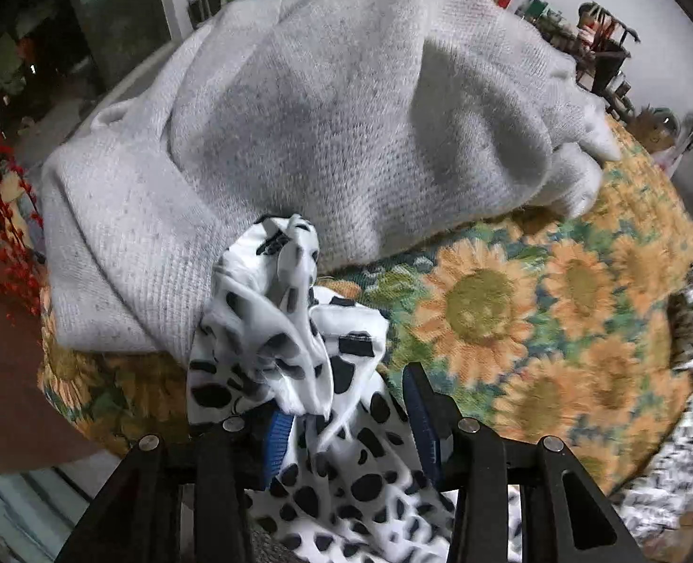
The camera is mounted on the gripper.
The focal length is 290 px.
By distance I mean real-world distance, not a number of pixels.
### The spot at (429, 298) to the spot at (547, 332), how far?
9.3 centimetres

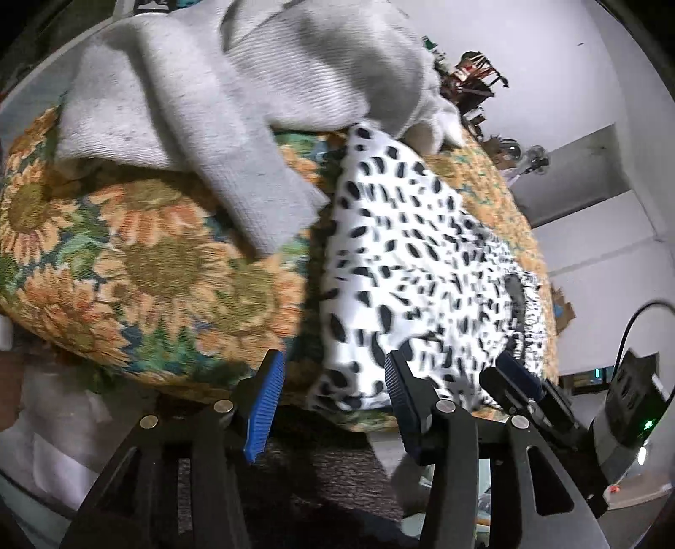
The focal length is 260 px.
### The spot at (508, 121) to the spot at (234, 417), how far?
332.0 centimetres

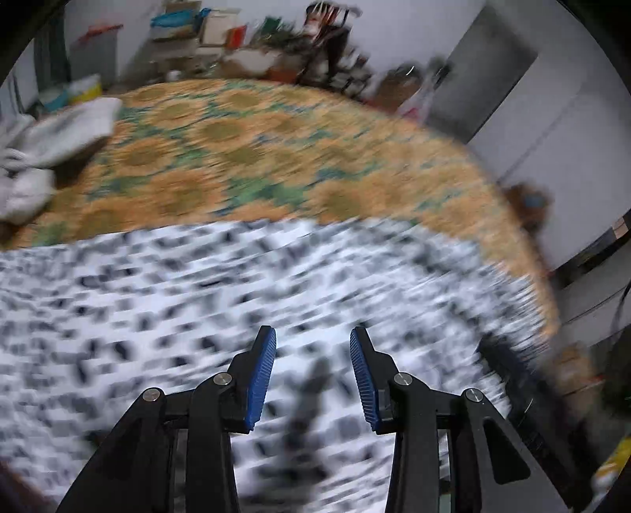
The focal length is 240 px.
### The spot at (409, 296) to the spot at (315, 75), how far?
212.8 centimetres

